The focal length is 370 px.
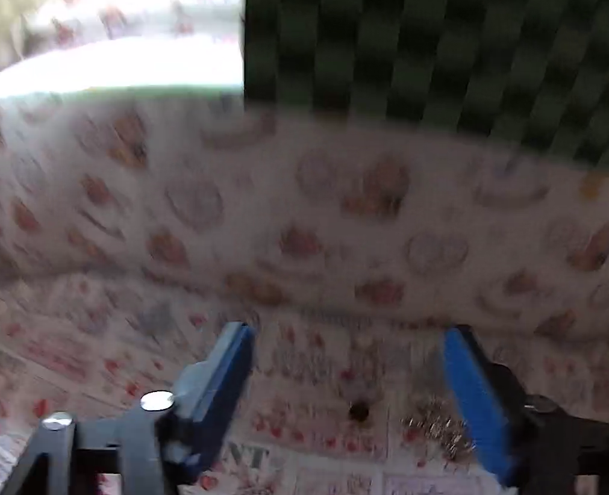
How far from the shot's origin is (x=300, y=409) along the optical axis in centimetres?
18.1

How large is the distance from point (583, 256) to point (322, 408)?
17.0cm

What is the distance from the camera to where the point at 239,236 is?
0.656 feet

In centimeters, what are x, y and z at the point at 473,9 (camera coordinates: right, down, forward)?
(5.1, -7.4, 8.9)

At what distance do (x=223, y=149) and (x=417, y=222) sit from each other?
0.330 feet

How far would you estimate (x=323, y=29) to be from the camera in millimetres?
104

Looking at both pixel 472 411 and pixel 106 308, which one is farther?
pixel 106 308

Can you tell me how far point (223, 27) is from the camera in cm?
22.2

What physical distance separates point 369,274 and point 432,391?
0.078m

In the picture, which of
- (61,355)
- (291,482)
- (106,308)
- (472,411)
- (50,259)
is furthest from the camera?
(50,259)

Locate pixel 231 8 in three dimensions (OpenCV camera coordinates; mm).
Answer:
(-55, -165, 216)

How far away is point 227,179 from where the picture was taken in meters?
0.178

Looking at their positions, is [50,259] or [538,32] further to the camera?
[50,259]

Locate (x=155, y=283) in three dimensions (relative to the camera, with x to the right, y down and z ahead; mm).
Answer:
(-105, 25, 244)

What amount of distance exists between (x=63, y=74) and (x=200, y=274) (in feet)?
0.509

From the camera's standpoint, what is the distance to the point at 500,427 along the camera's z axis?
0.067 m

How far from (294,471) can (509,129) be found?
0.176m

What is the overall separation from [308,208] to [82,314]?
17.5cm

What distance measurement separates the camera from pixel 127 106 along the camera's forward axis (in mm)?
161

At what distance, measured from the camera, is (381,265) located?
0.198 m

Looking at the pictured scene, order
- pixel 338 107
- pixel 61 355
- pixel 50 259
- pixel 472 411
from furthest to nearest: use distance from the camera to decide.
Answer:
pixel 50 259, pixel 61 355, pixel 338 107, pixel 472 411

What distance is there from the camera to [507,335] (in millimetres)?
218

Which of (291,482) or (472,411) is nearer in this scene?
(472,411)
